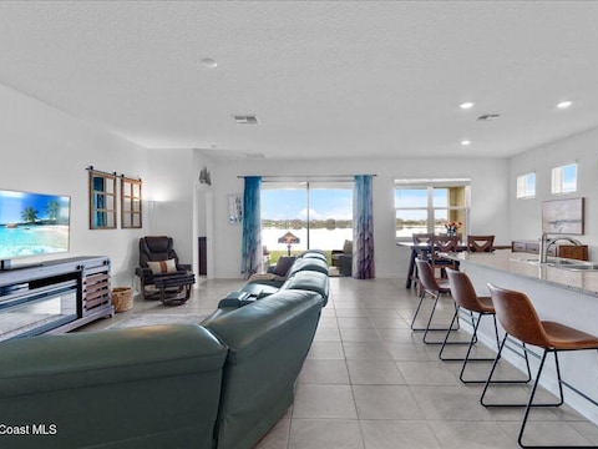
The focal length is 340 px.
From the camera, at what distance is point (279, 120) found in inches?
181

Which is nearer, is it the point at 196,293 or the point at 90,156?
the point at 90,156

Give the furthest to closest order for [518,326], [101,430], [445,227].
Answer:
[445,227] > [518,326] > [101,430]

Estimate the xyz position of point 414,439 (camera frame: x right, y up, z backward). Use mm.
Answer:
(668, -1239, -1947)

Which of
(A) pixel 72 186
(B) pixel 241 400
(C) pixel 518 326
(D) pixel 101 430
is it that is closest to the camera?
(D) pixel 101 430

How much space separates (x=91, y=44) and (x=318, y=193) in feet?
18.1

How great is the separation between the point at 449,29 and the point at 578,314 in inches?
83.9

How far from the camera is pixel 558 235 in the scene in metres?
5.67

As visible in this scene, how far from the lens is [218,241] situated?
7.67 meters

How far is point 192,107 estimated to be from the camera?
13.6 ft

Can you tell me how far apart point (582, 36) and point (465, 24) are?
3.08 feet

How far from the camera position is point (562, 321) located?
2.32 m

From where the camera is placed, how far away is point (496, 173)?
736cm

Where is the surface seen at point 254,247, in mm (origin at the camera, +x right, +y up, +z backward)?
(-935, -497, -7458)

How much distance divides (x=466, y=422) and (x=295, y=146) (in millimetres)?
4996

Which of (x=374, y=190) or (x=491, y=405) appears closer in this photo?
(x=491, y=405)

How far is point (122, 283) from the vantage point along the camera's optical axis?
5608mm

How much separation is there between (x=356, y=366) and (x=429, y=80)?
8.97 ft

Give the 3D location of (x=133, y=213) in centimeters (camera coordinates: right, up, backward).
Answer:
(-278, 18, -598)

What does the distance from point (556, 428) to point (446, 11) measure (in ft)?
8.80

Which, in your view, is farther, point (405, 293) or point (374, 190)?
point (374, 190)

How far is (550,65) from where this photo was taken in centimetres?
288

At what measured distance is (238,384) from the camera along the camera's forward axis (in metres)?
1.45
